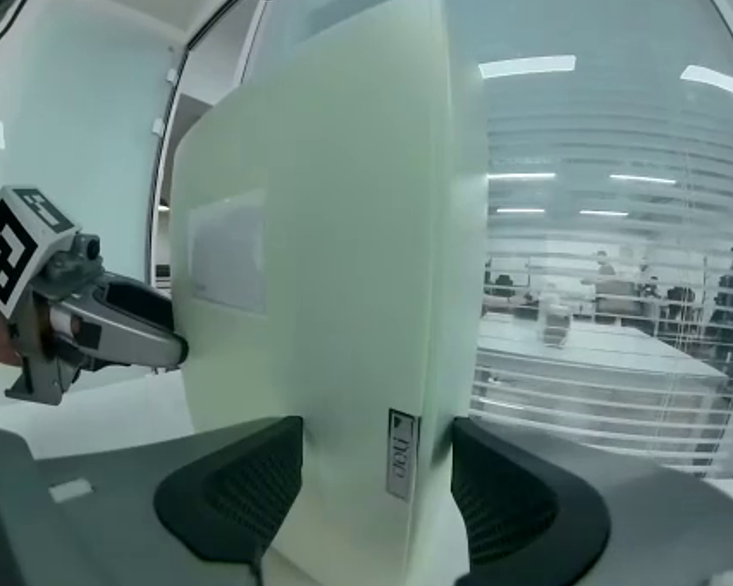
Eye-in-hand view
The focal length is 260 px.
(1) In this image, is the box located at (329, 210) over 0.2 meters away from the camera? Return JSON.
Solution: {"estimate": false}
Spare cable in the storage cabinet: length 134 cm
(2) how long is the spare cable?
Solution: The spare cable is 134 cm long.
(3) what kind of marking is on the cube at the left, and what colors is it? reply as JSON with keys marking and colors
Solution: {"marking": "square fiducial-style tag pattern", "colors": ["black", "white"]}
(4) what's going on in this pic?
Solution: A gripper with dark ridged fingertips is holding a pale green, box-like plastic object upright, with another gripper at the left and an office visible through glass and blinds on the right.
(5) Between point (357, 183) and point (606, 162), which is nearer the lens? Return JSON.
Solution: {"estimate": "point (357, 183)"}
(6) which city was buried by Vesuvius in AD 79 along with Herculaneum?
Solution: Pompeii was buried along with Herculaneum when Vesuvius erupted in AD 79.
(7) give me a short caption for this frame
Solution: Gripper holding a pale green case
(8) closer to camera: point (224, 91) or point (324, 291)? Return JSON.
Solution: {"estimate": "point (324, 291)"}
